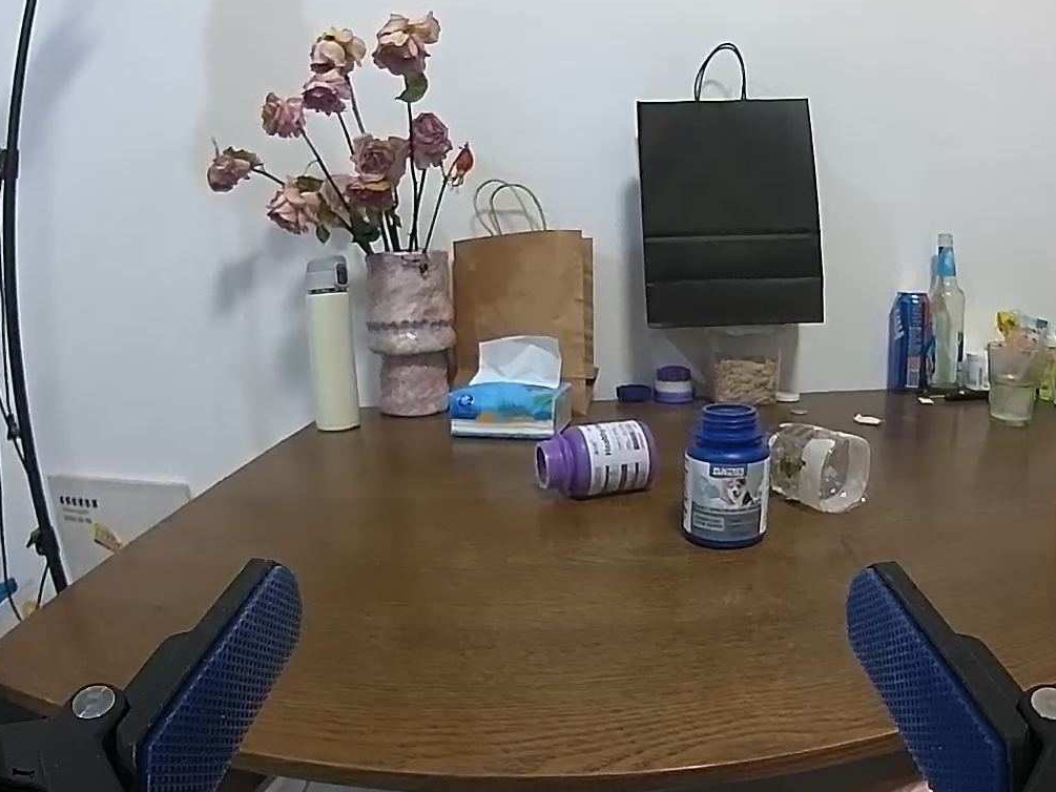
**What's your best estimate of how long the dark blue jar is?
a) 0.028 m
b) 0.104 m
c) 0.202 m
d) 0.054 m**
b) 0.104 m

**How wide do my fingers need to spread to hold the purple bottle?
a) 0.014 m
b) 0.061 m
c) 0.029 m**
b) 0.061 m

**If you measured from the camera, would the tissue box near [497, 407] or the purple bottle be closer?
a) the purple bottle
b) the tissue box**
a) the purple bottle

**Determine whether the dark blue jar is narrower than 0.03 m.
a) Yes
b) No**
b) No

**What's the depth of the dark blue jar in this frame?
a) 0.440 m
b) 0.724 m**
a) 0.440 m

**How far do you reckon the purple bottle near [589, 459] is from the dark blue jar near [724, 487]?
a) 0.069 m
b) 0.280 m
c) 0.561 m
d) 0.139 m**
d) 0.139 m

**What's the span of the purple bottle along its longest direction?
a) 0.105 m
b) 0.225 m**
a) 0.105 m

